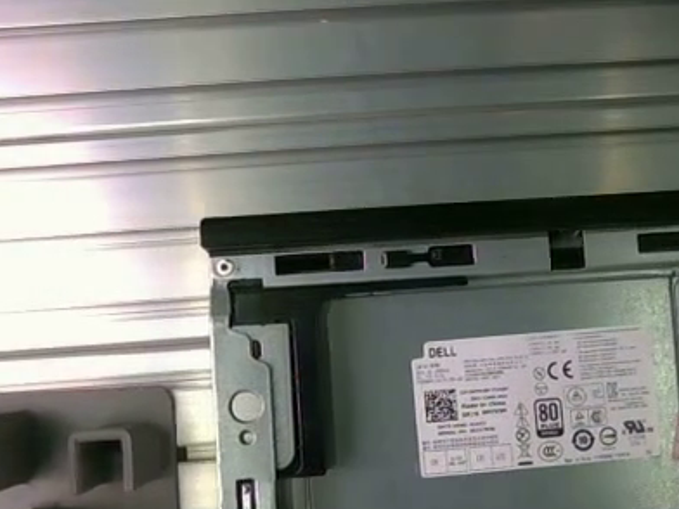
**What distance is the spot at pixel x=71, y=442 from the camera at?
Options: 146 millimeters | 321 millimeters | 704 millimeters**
321 millimeters

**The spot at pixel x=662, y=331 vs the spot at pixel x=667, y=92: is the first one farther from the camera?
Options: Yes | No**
No

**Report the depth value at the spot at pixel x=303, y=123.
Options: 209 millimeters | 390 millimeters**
390 millimeters

